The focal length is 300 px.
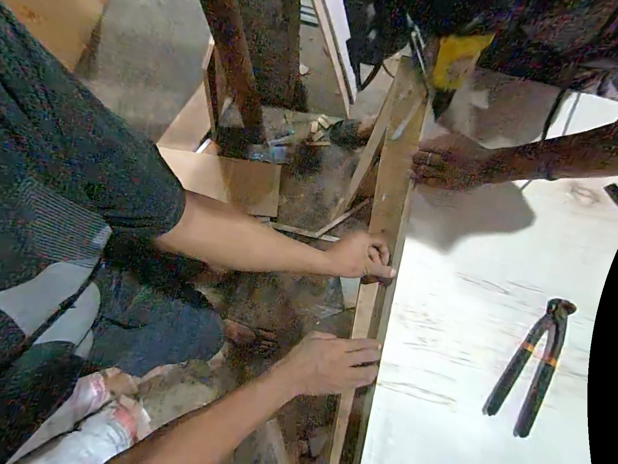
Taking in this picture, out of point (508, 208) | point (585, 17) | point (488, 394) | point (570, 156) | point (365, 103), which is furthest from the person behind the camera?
point (365, 103)

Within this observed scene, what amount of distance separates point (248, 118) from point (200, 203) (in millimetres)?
1162

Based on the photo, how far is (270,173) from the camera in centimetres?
145.2

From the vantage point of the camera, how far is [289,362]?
434 millimetres

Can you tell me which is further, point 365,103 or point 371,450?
point 365,103

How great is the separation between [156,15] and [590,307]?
7.020ft

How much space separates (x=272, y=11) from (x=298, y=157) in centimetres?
62.3

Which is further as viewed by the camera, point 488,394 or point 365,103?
point 365,103

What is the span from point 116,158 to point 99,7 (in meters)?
1.761

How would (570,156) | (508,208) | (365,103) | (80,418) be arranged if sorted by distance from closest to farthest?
(570,156), (508,208), (80,418), (365,103)

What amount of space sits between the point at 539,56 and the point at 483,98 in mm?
188

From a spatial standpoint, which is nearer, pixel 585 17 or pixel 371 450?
pixel 585 17

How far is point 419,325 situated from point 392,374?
88 mm

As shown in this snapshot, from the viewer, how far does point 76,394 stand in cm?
114.4

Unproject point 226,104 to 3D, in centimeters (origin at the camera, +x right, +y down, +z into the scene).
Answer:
(-38.0, -58.6, 137.1)

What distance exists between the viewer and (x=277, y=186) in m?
1.454

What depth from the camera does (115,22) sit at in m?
1.534

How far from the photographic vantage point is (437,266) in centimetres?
51.2

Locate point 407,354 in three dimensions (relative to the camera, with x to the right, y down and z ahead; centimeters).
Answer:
(15.8, 19.5, 47.8)

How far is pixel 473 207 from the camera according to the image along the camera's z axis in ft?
1.717

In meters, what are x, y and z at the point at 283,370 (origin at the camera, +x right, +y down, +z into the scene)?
(-0.037, 0.197, 0.425)

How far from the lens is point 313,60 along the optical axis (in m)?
1.698

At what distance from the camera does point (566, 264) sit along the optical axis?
520mm
